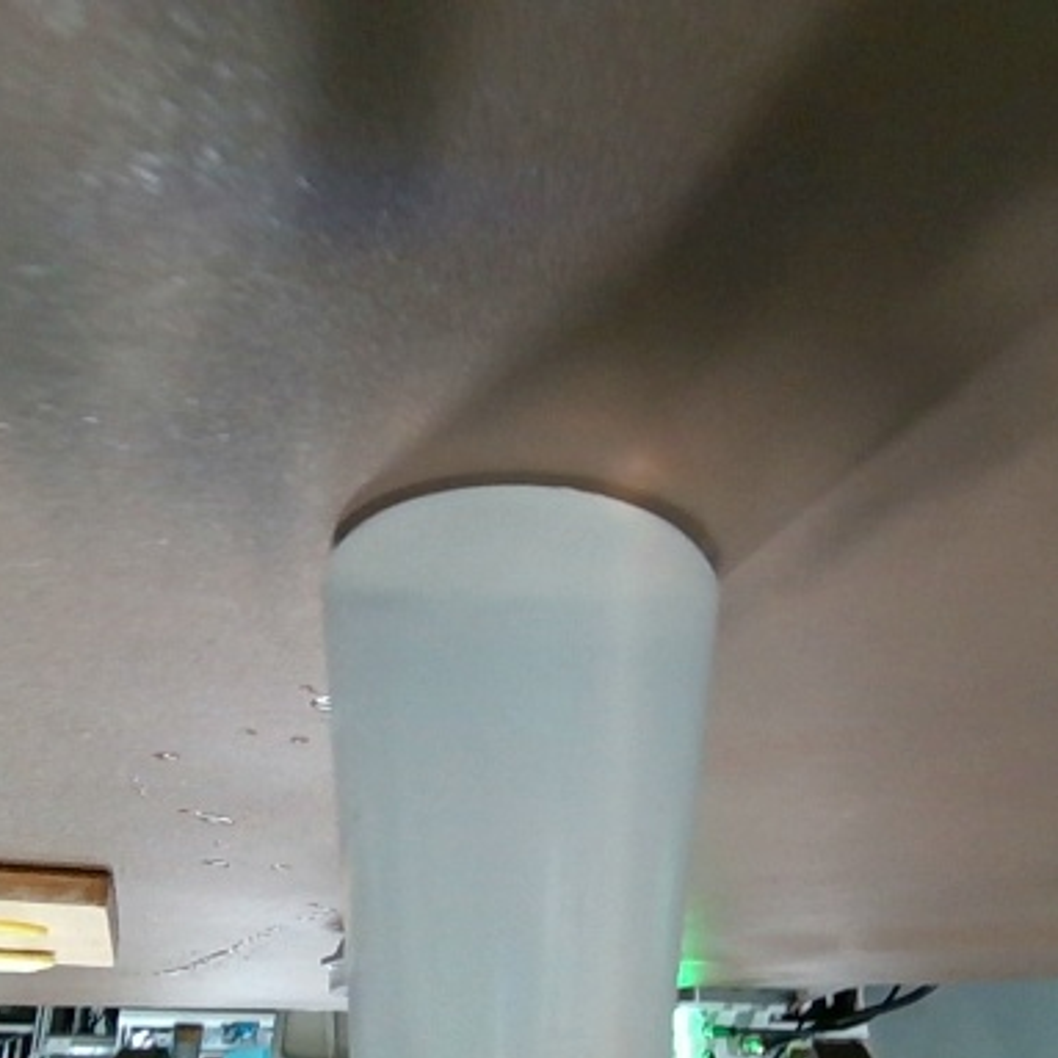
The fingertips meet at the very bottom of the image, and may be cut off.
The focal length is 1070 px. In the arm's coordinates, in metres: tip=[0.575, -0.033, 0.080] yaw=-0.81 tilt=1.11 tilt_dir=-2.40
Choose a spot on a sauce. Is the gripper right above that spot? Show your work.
Sauce: pixel (523, 827)
Where the gripper would land: (496, 1056)
Error right in the picture ≈ 0.004 m
Error up in the picture ≈ 0.011 m
Picture right, in the arm's axes = (cos(yaw), sin(yaw)) = (cos(-0.81), sin(-0.81)) = (0.689, -0.724)
Picture up, in the arm's axes = (-sin(yaw), cos(yaw)) = (0.724, 0.689)
Move = error right × picture right + error up × picture up = 0.004 × (0.689, -0.724) + 0.011 × (0.724, 0.689) = (0.011, 0.005) m
New position = tip + move = (0.575, -0.033) + (0.011, 0.005) = (0.586, -0.028) m
Distance to move = √(0.011² + 0.005²) = 0.012 m
Lined up (within 0.02 m)? 0.012 < 0.02, so yes
